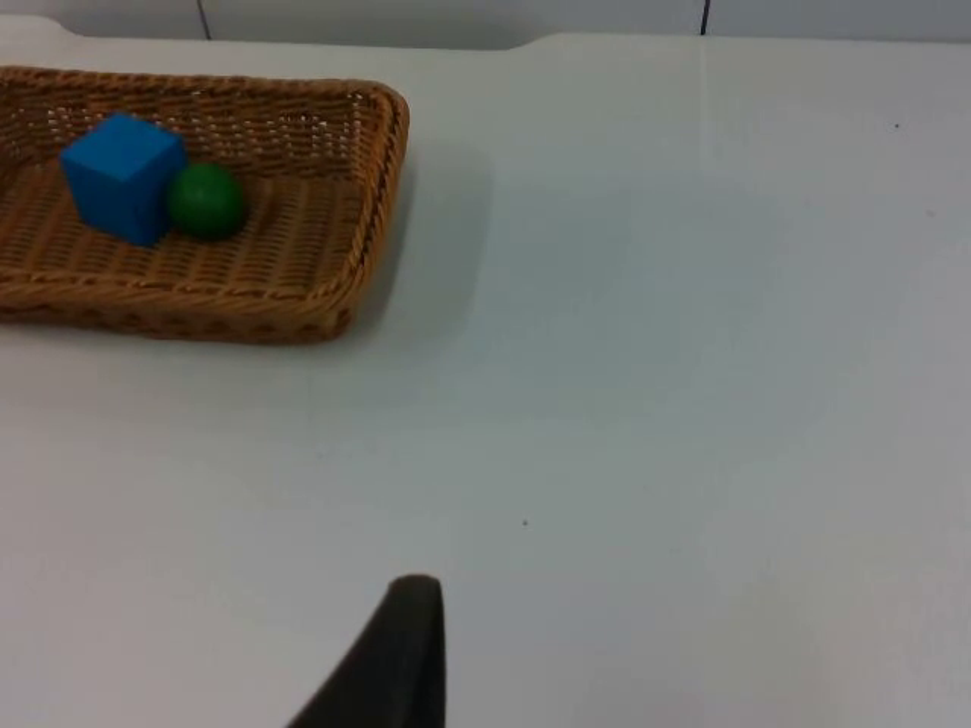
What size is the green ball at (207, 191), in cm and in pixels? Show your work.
Actual span ≈ 4.4 cm
Opposite edges: (207, 164), (207, 238)
Span in the image = 238 − 164 = 74 px
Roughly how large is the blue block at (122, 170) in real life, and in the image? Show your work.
Actual span ≈ 6.9 cm
Opposite edges: (99, 227), (143, 122)
Span in the image = √((143 − 99)² + (227 − 122)²) = 114 px
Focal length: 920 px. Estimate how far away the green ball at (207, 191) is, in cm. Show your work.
Distance = focal length × actual span / span in the image = 920 × 4.4 / 74 = 54.7 cm
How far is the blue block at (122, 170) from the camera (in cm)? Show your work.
Distance = focal length × actual span / span in the image = 920 × 6.9 / 114 = 55.7 cm
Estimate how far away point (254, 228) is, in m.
0.58
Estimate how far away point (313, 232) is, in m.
0.57
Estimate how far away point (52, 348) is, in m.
0.53
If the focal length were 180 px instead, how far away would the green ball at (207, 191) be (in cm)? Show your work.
Distance = focal length × actual span / span in the image = 180 × 4.4 / 74 = 10.7 cm
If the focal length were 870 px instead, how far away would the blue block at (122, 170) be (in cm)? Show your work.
Distance = focal length × actual span / span in the image = 870 × 6.9 / 114 = 52.7 cm
